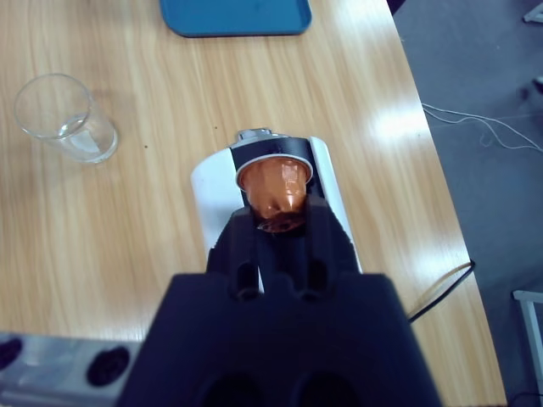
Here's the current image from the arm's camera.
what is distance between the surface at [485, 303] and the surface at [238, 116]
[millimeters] Roughly 1629 millimeters
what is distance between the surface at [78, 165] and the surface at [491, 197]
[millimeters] Roughly 1875 millimeters
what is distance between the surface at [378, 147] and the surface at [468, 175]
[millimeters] Roughly 1378 millimeters
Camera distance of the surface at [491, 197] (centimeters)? Roughly 145.0 centimeters
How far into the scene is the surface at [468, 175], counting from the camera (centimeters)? Roughly 143.5 centimeters
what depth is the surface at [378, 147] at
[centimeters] Roughly 41.8 centimeters
